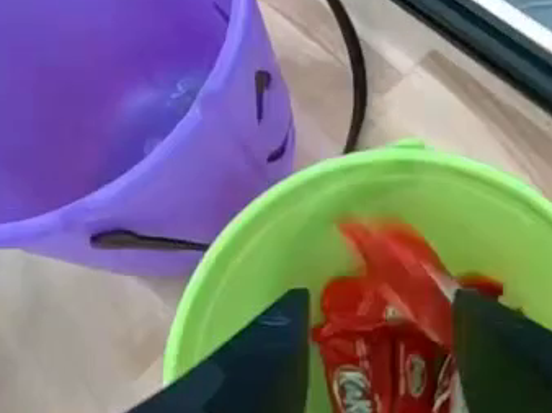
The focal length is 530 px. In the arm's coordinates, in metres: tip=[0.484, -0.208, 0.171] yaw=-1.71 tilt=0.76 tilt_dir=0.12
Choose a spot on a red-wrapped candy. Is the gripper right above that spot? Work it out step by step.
Red-wrapped candy: pixel (386, 386)
Where the gripper would land: (440, 380)
Gap right in the image ≈ -0.024 m
Gap up in the image ≈ -0.002 m
Image right, in the arm's axes = (cos(yaw), sin(yaw)) = (cos(-1.71), sin(-1.71)) = (-0.139, -0.990)
Image up, in the arm's axes = (-sin(yaw), cos(yaw)) = (0.990, -0.139)
Move = gap right × image right + gap up × image up = -0.024 × (-0.139, -0.990) + (-0.002) × (0.990, -0.139) = (0.001, 0.024) m
Target = tip + move = (0.484, -0.208) + (0.001, 0.024) = (0.485, -0.184) m
Length of the move = √(0.001² + 0.024²) = 0.024 m
Lined up (within 0.02 m)? 0.024 ≥ 0.02, so no
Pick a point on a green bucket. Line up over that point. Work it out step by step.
Green bucket: pixel (541, 263)
Where the gripper would land: (440, 380)
Gap right in the image ≈ 0.041 m
Gap up in the image ≈ 0.034 m
Image right, in the arm's axes = (cos(yaw), sin(yaw)) = (cos(-1.71), sin(-1.71)) = (-0.139, -0.990)
Image up, in the arm's axes = (-sin(yaw), cos(yaw)) = (0.990, -0.139)
Move = gap right × image right + gap up × image up = 0.041 × (-0.139, -0.990) + 0.034 × (0.990, -0.139) = (0.028, -0.045) m
Target = tip + move = (0.484, -0.208) + (0.028, -0.045) = (0.512, -0.253) m
Length of the move = √(0.028² + (-0.045)²) = 0.053 m
Already lined up (within 0.02 m)? 0.053 ≥ 0.02, so no
